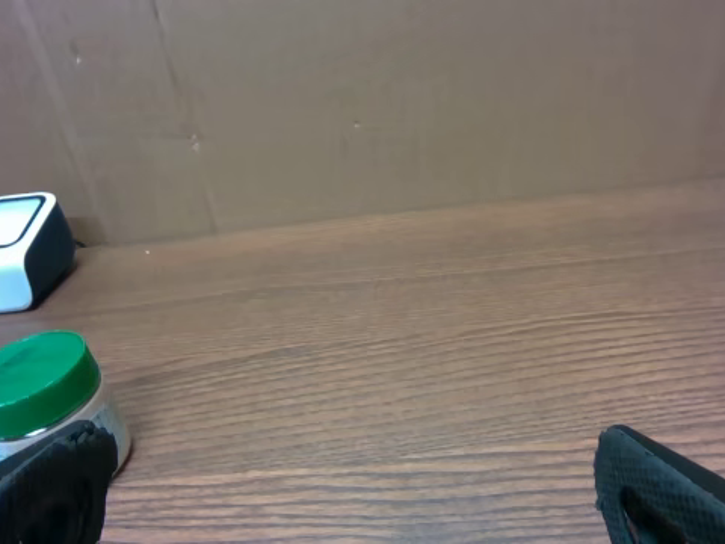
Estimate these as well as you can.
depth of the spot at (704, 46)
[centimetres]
About 54.4 centimetres.
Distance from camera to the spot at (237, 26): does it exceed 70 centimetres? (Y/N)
N
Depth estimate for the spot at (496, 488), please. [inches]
Around 10.7 inches.
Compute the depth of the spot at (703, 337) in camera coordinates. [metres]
Looks like 0.358 metres.
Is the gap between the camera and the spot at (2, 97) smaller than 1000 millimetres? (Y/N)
Y
